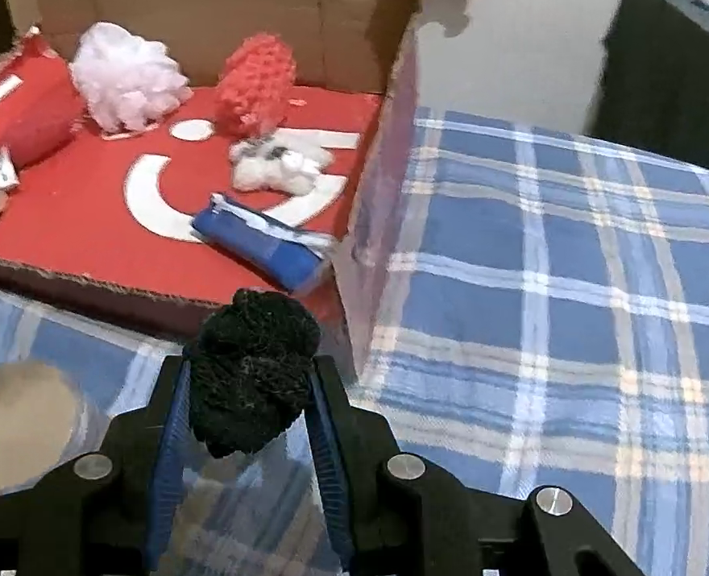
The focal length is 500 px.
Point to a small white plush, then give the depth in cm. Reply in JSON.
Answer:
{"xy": [278, 163], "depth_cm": 27.4}

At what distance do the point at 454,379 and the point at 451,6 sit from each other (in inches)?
43.66

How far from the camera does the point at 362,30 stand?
13.14 inches

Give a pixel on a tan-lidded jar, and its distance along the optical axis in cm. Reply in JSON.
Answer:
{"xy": [16, 433], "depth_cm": 8.8}

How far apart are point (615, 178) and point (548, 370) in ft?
0.577

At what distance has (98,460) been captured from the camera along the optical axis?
0.240 feet

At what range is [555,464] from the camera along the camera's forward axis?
168mm

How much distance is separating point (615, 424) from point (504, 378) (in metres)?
0.053

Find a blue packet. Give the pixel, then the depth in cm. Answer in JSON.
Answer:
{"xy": [262, 239], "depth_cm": 22.7}

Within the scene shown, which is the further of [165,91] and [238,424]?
[165,91]

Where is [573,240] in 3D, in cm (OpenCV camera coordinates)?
(12.2, -2.3, 25.5)

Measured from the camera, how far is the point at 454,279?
23.4 centimetres

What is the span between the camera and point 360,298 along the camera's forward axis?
0.562 feet

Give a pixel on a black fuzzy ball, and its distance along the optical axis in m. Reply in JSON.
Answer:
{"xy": [254, 376], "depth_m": 0.109}

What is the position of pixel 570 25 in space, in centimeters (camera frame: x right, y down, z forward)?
(55.2, -59.4, 99.2)

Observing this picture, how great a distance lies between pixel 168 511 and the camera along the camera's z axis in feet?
0.253

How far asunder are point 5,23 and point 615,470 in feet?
6.207

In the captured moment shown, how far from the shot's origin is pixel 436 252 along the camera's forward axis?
24.7 centimetres

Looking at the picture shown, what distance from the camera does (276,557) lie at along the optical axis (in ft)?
0.470

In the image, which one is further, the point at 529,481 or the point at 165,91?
the point at 165,91
